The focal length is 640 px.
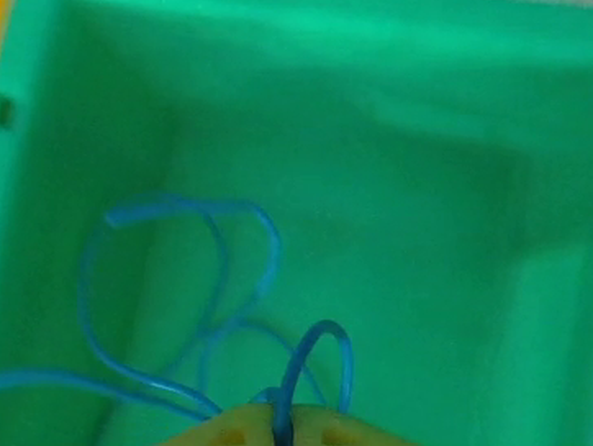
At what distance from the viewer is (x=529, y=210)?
16.2 centimetres

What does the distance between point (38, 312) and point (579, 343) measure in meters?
0.102

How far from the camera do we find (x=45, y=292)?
0.432 ft

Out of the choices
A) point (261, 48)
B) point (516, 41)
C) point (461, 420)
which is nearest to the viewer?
point (516, 41)

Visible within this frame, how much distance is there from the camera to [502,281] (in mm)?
173

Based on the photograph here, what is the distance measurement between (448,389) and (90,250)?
0.099 metres

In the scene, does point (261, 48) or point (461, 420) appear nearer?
point (261, 48)

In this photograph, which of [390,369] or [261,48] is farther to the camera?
[390,369]

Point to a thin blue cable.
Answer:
[221,271]

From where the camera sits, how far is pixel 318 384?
176 mm

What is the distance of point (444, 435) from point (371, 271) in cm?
4.7

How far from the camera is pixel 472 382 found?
0.563 feet

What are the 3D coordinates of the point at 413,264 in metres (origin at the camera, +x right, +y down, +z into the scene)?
(0.032, 0.011, 0.178)

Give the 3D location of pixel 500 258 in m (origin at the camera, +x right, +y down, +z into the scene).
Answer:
(0.055, 0.009, 0.174)

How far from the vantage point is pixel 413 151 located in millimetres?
176

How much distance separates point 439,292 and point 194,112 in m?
0.084

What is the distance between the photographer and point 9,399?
0.413ft

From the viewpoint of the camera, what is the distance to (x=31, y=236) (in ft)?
0.404

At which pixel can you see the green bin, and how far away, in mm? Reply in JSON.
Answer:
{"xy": [552, 276], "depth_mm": 130}
